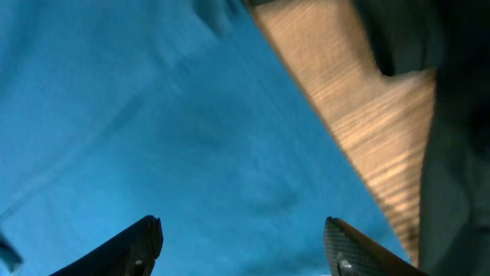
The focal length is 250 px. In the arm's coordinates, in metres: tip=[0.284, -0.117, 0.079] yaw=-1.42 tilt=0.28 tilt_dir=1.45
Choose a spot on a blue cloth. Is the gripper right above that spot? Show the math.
Blue cloth: at (161, 123)
Where the gripper would land: (278, 142)
Offset right in the picture ≈ -0.096 m
Offset up in the picture ≈ 0.005 m
Picture right, in the arm's axes = (cos(yaw), sin(yaw)) = (cos(-1.42), sin(-1.42)) = (0.150, -0.989)
Picture up, in the arm's axes = (-sin(yaw), cos(yaw)) = (0.989, 0.150)
Move = offset right · picture right + offset up · picture up = -0.096 · (0.150, -0.989) + 0.005 · (0.989, 0.150) = (-0.009, 0.096) m
New position = tip + move = (0.284, -0.117) + (-0.009, 0.096) = (0.275, -0.021) m
Length of the move = √((-0.009)² + 0.096²) = 0.096 m
Lined up (within 0.02 m)? 0.096 ≥ 0.02, so no
